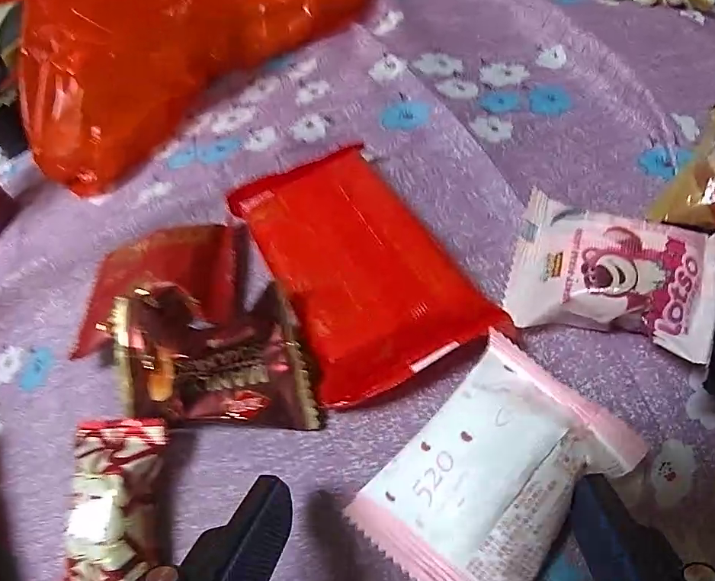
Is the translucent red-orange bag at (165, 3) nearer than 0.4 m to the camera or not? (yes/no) Yes.
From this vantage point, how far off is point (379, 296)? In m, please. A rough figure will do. 0.14 m.
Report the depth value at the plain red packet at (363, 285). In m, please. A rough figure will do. 0.15 m.
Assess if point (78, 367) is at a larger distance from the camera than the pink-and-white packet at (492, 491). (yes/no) Yes.
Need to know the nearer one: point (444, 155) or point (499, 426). Point (499, 426).
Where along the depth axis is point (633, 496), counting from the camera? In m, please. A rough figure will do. 0.11 m.
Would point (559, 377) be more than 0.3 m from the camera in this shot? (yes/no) No.
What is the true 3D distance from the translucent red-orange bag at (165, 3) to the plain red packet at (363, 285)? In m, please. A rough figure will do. 0.22 m.
